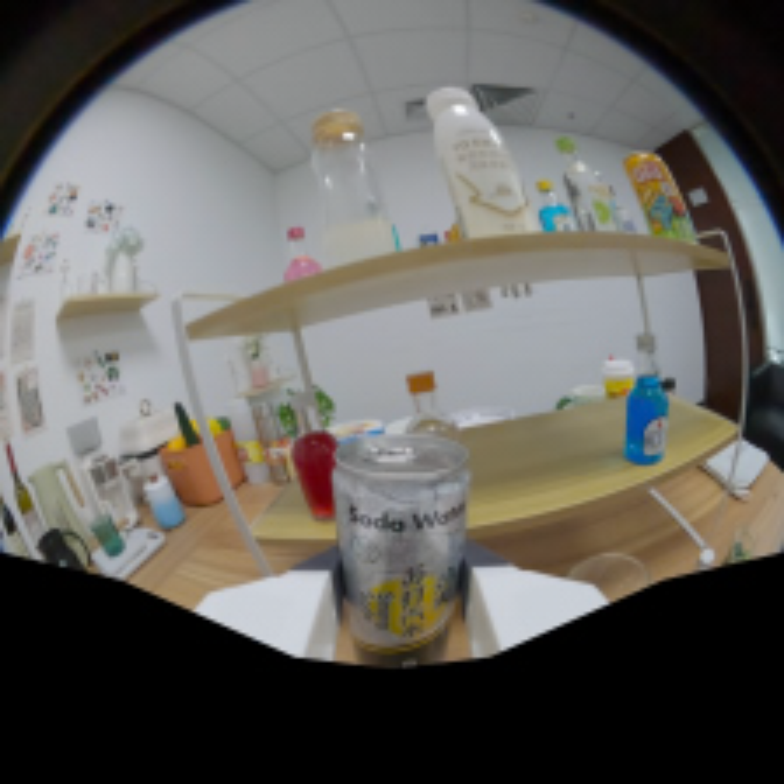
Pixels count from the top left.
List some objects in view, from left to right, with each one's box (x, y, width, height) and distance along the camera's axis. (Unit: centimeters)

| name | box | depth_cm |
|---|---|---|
| light blue bottle | [144, 476, 42, 52] | 48.4 |
| orange basket | [158, 430, 87, 78] | 57.0 |
| pink bottle | [284, 228, 38, 56] | 28.6 |
| red bottle | [290, 396, 46, 126] | 20.8 |
| glass bottle with cork | [312, 108, 84, 158] | 16.4 |
| glass bottle with cork | [406, 371, 56, 70] | 19.6 |
| white milk bottle | [427, 88, 112, 150] | 14.3 |
| blue bottle | [536, 182, 42, 49] | 23.0 |
| blue bottle | [623, 332, 45, 134] | 16.5 |

